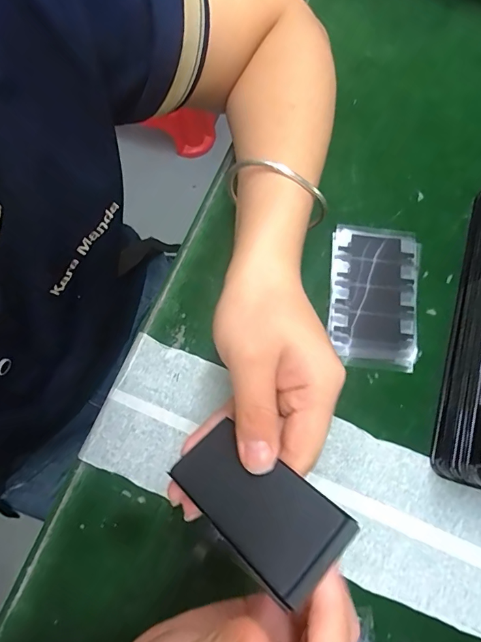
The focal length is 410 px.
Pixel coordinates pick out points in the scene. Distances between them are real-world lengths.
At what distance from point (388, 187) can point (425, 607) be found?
295mm

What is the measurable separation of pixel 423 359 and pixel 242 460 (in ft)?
0.57

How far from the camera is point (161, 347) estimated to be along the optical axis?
0.957ft

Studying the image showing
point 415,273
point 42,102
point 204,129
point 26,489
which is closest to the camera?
point 42,102

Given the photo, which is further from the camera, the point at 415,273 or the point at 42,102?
the point at 415,273

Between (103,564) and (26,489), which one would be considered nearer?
(103,564)

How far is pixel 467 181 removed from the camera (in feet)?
1.09

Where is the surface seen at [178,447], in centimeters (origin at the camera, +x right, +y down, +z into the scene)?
(-4.2, 8.5, 27.5)

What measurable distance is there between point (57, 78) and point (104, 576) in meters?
0.28

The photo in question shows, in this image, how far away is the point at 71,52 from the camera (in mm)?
201

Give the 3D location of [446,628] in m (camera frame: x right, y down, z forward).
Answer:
(0.125, 0.186, 0.248)

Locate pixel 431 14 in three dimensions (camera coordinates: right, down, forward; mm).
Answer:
(182, -291, 389)

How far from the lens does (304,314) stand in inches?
7.68

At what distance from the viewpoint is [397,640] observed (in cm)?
24.5

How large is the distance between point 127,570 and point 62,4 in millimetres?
310

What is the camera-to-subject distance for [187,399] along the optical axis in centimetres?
28.3

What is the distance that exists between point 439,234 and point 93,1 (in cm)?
26.9

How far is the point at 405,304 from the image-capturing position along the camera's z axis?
0.30 metres

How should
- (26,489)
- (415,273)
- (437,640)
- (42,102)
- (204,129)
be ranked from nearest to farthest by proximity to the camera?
(42,102) < (437,640) < (415,273) < (26,489) < (204,129)

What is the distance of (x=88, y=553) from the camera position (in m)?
0.26

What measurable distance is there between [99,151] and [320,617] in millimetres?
253

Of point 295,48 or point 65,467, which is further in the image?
point 65,467

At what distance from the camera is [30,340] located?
0.932 ft
